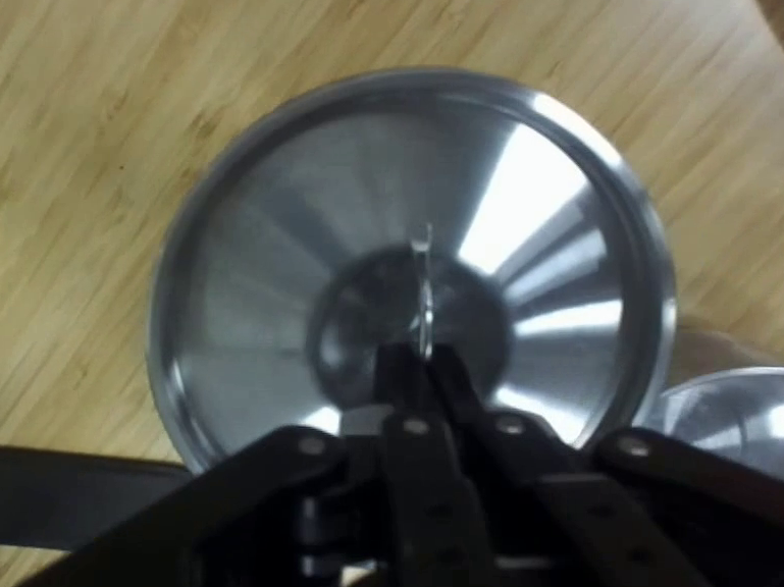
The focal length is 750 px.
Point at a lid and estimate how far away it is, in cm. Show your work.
Pixel: (269, 228)
Edges: (155, 281), (665, 243)
Size in pixels = sqrt((665 - 155)^2 + (281 - 243)^2) = 511 px
Physical size ≈ 11.7 cm
Distance from the camera = focal length * physical size / size in pixels = 750 * 11.7 / 511 = 17.2 cm
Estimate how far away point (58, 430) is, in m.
0.313
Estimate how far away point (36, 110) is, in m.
0.274
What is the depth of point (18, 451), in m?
0.316
